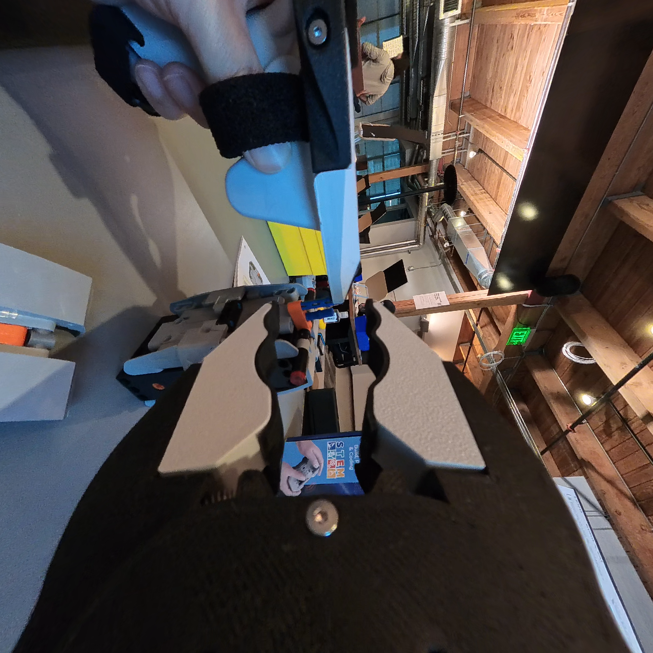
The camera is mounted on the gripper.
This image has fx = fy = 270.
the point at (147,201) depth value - 20 centimeters
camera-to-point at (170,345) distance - 16 centimeters
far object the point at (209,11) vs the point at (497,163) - the point at (497,163)
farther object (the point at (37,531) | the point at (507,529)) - the point at (37,531)
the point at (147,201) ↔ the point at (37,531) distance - 20 centimeters
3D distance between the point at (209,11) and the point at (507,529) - 16 centimeters
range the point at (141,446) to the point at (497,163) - 658 centimeters
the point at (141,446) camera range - 7 centimeters
